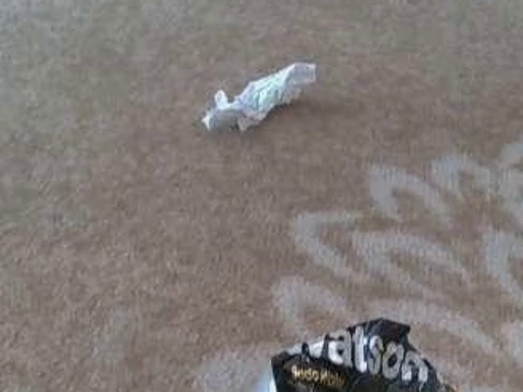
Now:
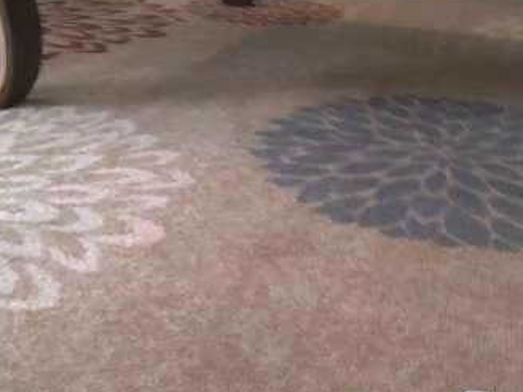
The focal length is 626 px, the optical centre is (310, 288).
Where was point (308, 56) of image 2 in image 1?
out of view
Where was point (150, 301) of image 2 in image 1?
[34, 16]
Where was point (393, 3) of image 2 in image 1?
out of view
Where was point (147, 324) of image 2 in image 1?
[31, 33]
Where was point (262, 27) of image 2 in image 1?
out of view
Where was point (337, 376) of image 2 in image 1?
[198, 68]
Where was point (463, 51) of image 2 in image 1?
out of view
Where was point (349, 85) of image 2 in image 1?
out of view
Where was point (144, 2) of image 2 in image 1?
out of view
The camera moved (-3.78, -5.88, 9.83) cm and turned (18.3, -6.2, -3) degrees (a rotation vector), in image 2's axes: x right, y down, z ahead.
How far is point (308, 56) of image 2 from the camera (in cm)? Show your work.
Same point in image 1: out of view, so can't triangulate
Estimated depth ≈ 89.5 cm
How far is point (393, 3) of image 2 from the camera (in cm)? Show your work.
Same point in image 1: out of view, so can't triangulate
Estimated depth ≈ 128.8 cm
